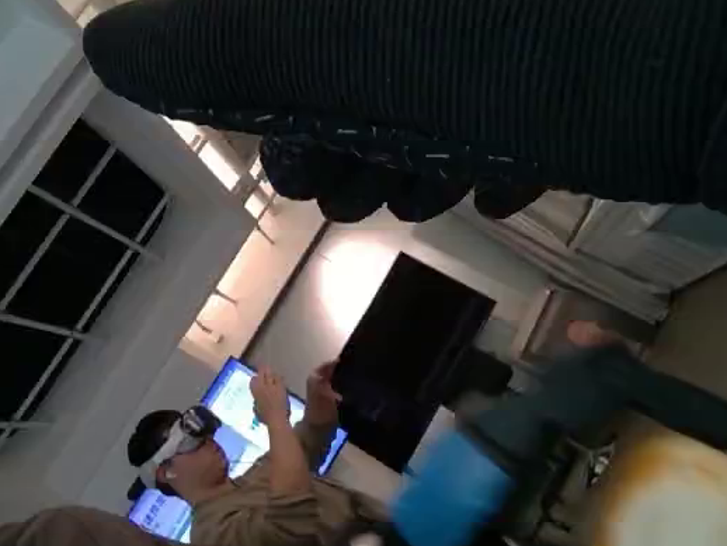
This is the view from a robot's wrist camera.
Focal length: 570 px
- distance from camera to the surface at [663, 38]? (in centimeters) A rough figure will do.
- 7 cm
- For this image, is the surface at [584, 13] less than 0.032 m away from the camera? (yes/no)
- no
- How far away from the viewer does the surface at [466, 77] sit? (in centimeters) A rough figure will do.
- 8 cm
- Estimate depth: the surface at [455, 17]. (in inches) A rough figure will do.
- 3 in
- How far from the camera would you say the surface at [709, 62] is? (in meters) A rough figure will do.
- 0.07 m
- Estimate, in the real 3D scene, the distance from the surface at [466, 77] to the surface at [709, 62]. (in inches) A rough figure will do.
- 1 in
